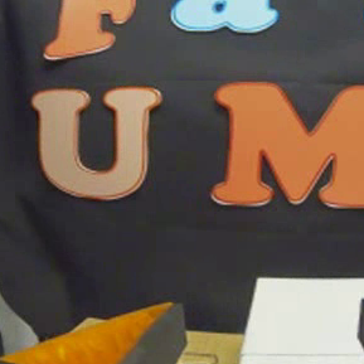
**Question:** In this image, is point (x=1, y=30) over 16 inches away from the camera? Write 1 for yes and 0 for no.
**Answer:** 1

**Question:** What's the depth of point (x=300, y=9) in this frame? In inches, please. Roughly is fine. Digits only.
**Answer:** 29

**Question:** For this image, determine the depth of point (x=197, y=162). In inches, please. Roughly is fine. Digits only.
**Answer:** 33

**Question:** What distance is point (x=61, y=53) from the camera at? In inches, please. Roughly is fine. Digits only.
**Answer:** 35

